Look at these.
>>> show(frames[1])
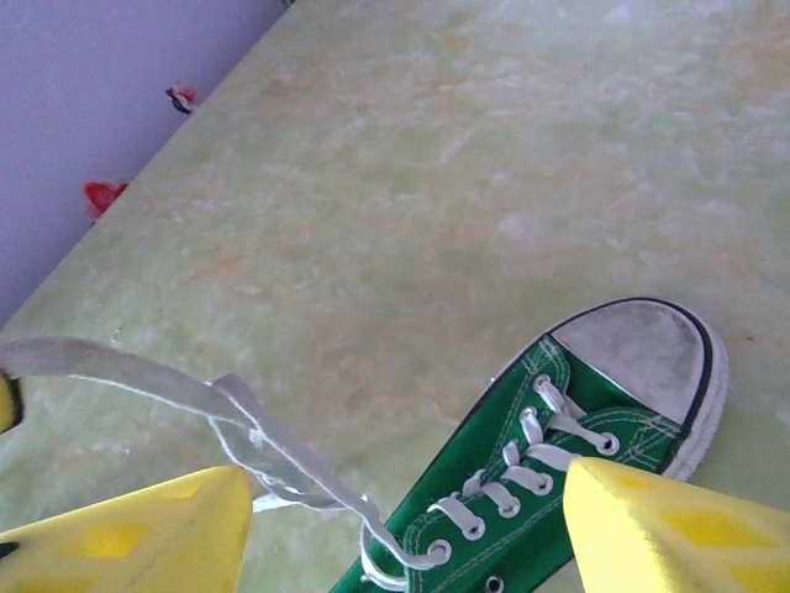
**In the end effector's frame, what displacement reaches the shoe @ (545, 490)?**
2.3 inches right, 3.3 inches down and 3.1 inches forward.

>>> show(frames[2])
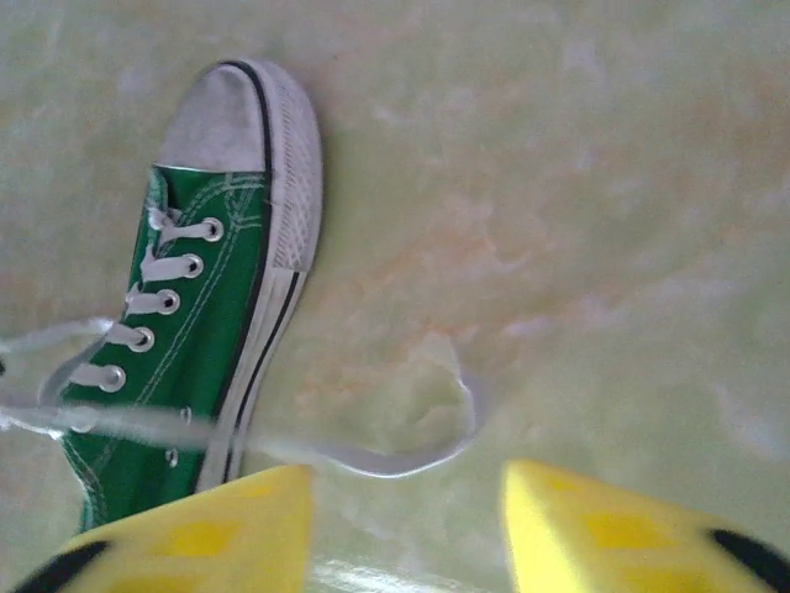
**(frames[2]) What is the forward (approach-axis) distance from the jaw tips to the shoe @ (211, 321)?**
Looks like 4.0 inches.

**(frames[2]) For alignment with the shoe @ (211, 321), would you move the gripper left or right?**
Left!

